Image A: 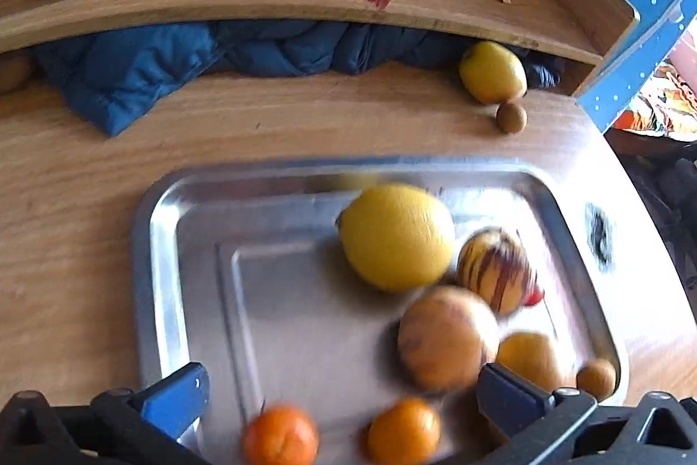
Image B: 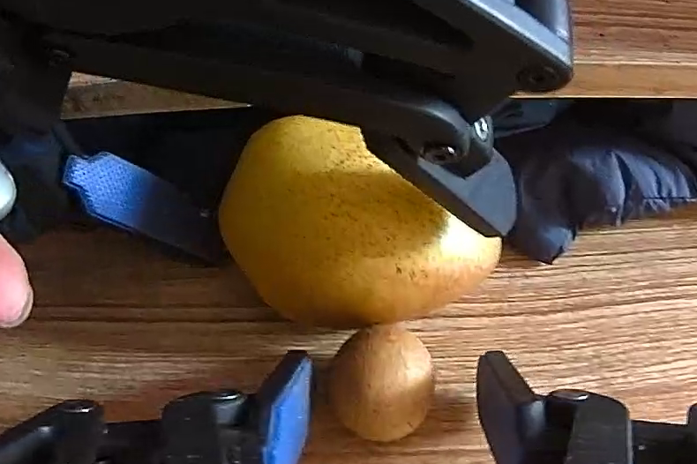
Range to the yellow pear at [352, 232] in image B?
15.1 centimeters

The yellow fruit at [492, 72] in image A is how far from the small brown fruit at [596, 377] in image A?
25.1 centimeters

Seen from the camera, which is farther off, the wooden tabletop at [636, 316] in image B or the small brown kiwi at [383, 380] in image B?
The wooden tabletop

